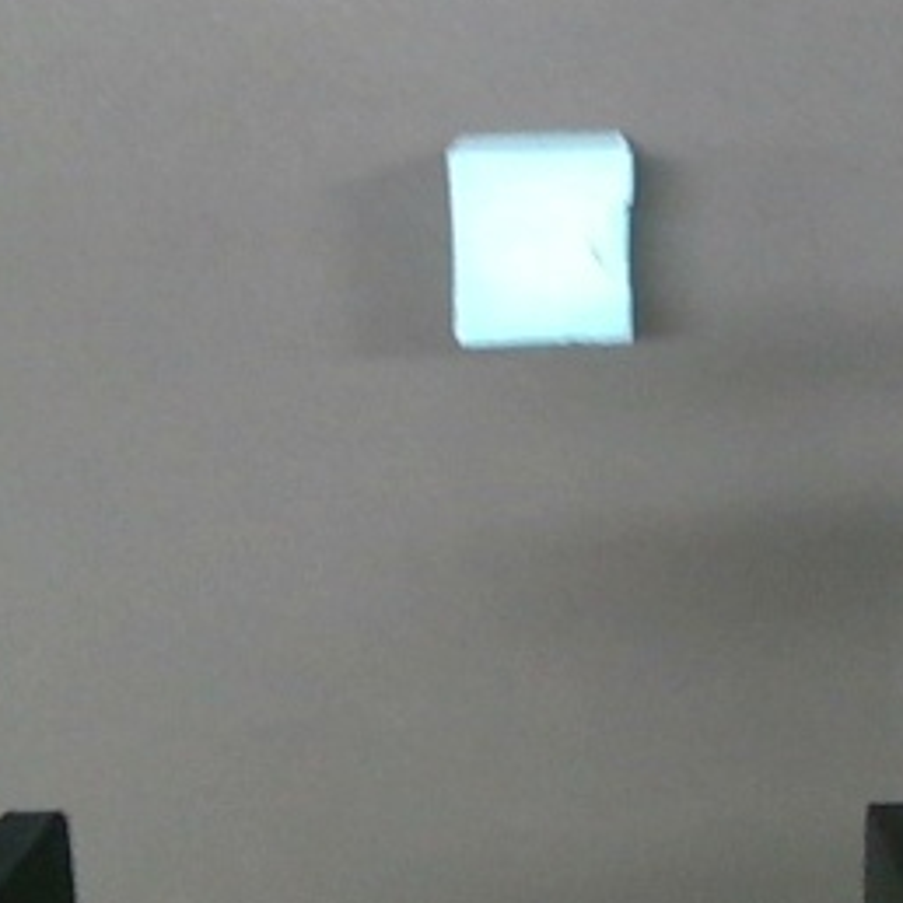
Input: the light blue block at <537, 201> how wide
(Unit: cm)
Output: 5.6 cm
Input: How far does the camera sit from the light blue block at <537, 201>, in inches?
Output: 17.0 in
